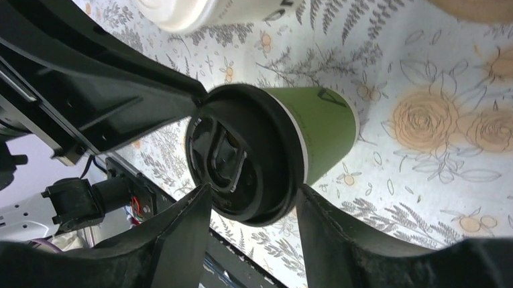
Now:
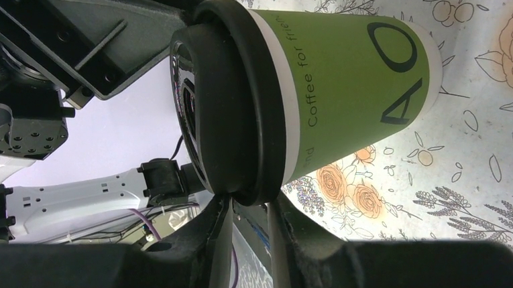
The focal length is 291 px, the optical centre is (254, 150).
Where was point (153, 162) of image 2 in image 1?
[61, 184]
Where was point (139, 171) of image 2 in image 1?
[44, 196]
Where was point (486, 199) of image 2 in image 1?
[385, 205]
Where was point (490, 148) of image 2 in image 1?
[388, 175]
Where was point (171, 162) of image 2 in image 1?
[82, 181]
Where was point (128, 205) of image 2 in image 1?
[33, 236]
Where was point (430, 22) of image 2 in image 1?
[355, 96]
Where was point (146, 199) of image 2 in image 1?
[56, 226]
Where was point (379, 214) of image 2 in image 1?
hidden
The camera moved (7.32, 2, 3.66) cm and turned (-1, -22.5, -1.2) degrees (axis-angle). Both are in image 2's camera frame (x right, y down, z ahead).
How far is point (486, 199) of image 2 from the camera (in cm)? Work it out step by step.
Same point in image 1: (385, 205)
Lens distortion: small
Without the rotation = (385, 205) rotated by (1, 22.5, 1.2) degrees = (560, 222)
Disparity in x = 560 - 486 = 74 px
Pixels from centre = 560 - 254 = 306 px
Depth = (focal length * move right - pixels from centre * move ahead) / disparity = (291 * 7.32 - 306 * 3.66) / 74 = (2130.12 - 1119.96) / 74 = 1010.16 / 74 = 13.7 cm
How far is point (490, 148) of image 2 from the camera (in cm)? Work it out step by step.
Same point in image 1: (388, 175)
Lens distortion: small
Without the rotation = (388, 175) rotated by (1, 22.5, 1.2) degrees = (567, 183)
Disparity in x = 567 - 490 = 77 px
Pixels from centre = 567 - 254 = 313 px
Depth = (focal length * move right - pixels from centre * move ahead) / disparity = (291 * 7.32 - 313 * 3.66) / 77 = (2130.12 - 1145.58) / 77 = 984.54 / 77 = 12.8 cm
